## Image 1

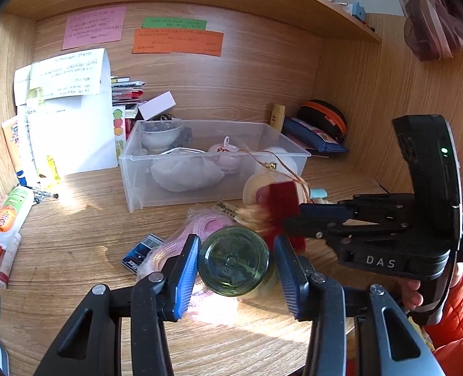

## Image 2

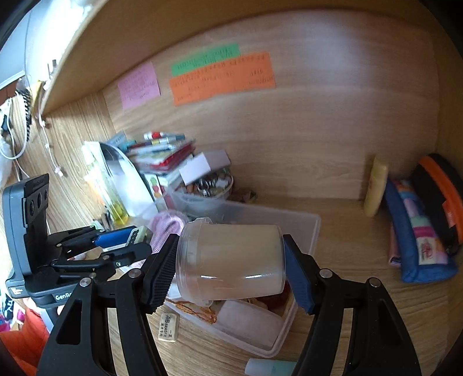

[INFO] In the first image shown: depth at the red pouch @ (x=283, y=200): 0.192 m
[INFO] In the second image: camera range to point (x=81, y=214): 0.365 m
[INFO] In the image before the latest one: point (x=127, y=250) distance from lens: 0.186 m
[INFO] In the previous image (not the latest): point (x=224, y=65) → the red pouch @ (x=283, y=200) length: 0.396 m
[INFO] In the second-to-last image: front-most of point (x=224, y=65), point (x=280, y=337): point (x=280, y=337)
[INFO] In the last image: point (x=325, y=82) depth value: 0.215 m
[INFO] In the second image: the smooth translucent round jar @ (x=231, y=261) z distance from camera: 0.099 m
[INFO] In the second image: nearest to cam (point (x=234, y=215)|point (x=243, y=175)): point (x=234, y=215)
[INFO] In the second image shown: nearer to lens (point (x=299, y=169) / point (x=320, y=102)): point (x=320, y=102)
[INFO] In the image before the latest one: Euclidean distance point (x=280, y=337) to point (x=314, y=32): 0.673 m
